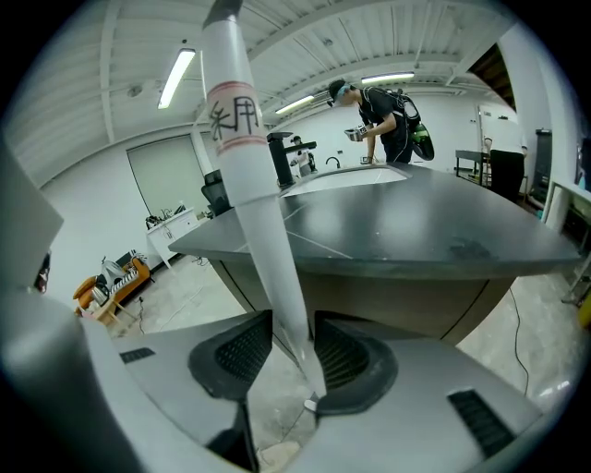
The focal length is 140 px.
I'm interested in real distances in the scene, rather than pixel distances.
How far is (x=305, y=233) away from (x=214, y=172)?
2.163m

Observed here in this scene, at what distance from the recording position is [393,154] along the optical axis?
0.910 m

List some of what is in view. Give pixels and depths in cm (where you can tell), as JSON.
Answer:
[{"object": "broom handle", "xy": [242, 157], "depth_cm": 5.2}, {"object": "dark bench", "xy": [416, 222], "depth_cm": 7.3}, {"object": "red-edged label", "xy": [235, 115]}]

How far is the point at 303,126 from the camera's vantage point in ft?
12.128

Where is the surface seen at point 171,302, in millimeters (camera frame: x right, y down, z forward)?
(-1432, 691, 1228)

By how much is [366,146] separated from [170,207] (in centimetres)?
514.9

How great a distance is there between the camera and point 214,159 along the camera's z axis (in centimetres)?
297.9

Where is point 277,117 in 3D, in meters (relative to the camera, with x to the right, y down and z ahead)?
(-0.563, -3.914, 3.520)

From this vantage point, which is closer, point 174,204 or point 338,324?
point 338,324

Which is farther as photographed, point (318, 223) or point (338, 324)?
point (318, 223)

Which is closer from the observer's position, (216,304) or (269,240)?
(269,240)

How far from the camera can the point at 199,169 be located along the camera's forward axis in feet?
8.915

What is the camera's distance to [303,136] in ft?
12.788

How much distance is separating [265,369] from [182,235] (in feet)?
8.546

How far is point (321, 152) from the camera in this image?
4010mm

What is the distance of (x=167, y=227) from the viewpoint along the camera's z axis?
1941 mm

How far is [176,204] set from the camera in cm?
241.4

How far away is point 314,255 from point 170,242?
2956 millimetres
